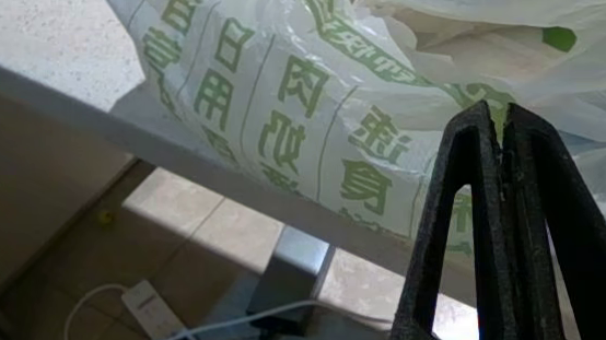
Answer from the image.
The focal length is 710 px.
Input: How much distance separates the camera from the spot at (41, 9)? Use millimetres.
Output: Around 570 mm.
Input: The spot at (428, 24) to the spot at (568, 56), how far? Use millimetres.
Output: ~78 mm
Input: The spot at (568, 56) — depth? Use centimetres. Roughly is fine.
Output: That's 33 cm.
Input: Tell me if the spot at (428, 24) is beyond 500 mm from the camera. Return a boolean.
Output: False
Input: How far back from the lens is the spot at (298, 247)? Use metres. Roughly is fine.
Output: It's about 1.32 m away.
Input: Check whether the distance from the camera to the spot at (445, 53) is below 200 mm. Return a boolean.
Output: False
